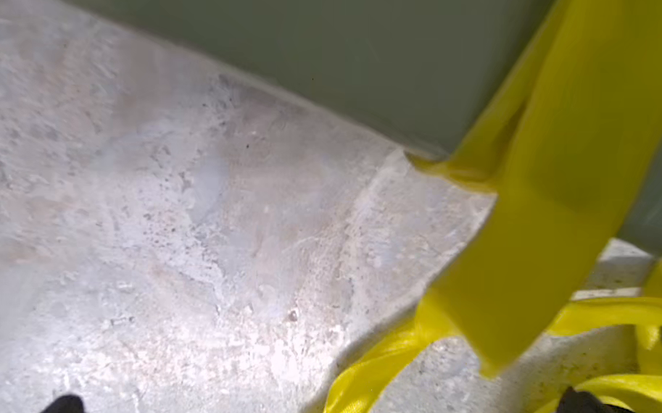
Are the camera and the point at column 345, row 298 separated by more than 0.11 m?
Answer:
yep
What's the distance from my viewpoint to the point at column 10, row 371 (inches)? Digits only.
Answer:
6.2
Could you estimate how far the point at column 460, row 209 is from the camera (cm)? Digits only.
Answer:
15.0
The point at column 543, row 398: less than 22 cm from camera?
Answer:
yep
